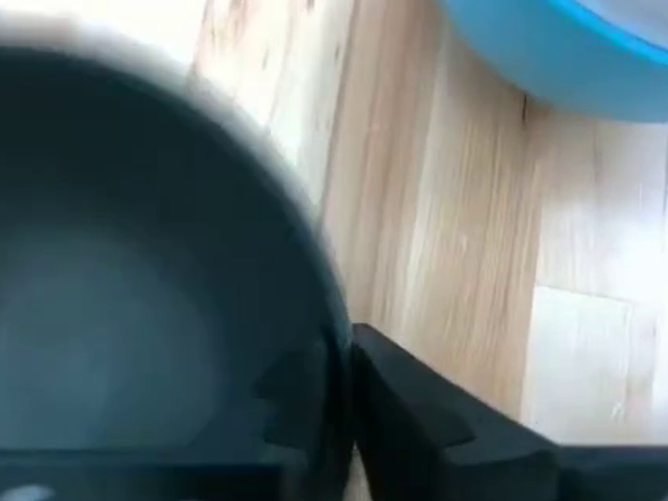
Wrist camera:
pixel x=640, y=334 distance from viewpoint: 18 cm
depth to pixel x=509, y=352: 18 cm
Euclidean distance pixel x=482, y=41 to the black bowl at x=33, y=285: 14 cm
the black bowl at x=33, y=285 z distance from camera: 14 cm
